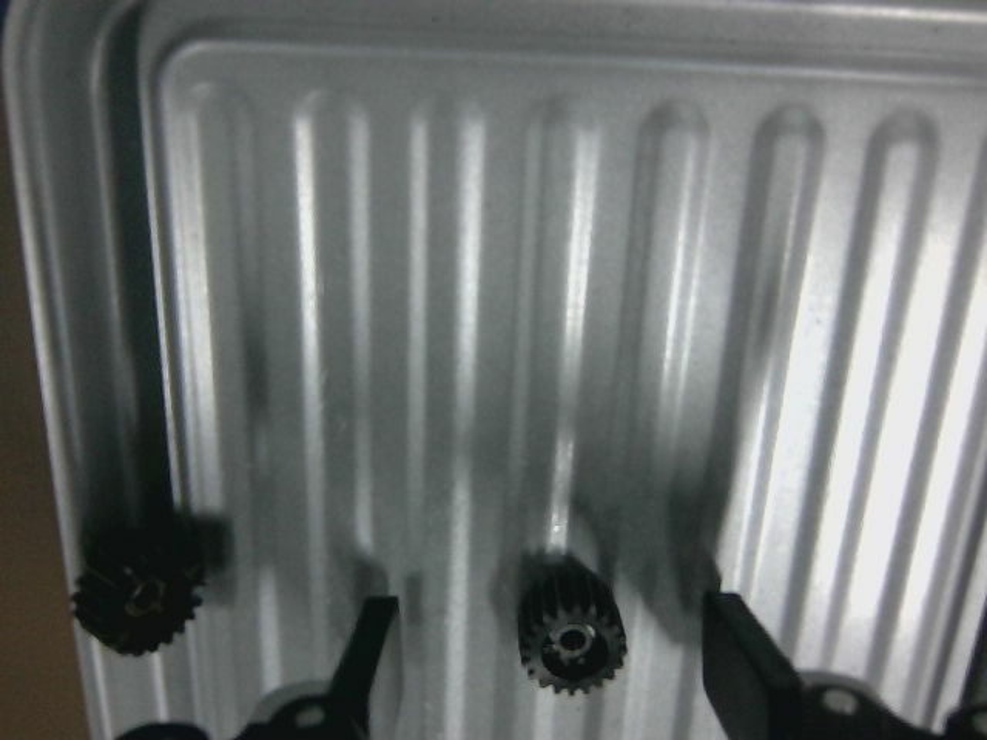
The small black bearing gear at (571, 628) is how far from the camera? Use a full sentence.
In this image, the depth of the small black bearing gear at (571, 628) is roughly 14.6 cm.

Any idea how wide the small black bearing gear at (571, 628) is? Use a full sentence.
The real-world width of the small black bearing gear at (571, 628) is close to 2.1 cm.

